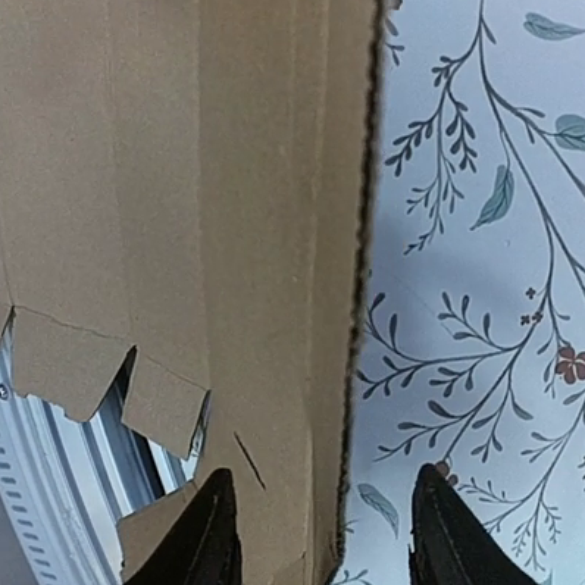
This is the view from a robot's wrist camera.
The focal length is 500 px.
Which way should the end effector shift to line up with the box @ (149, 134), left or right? left
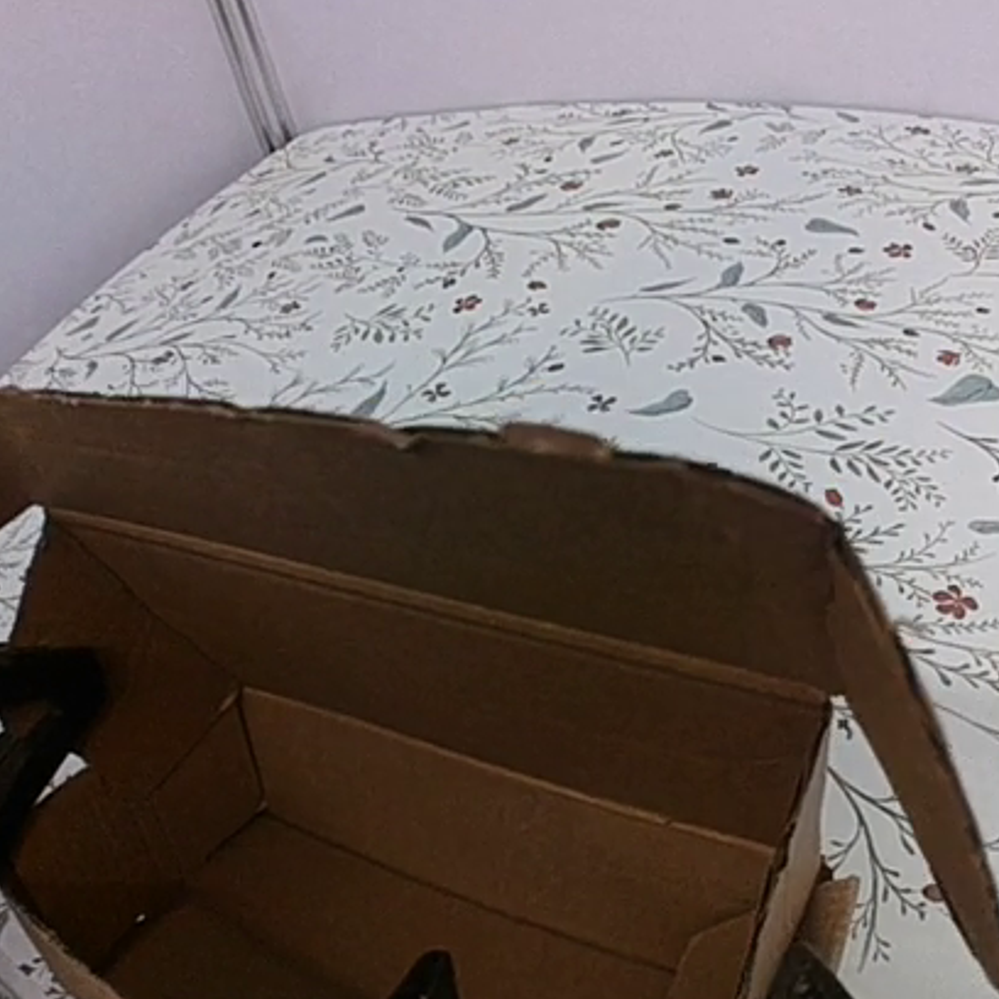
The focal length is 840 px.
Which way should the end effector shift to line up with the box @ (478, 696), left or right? left
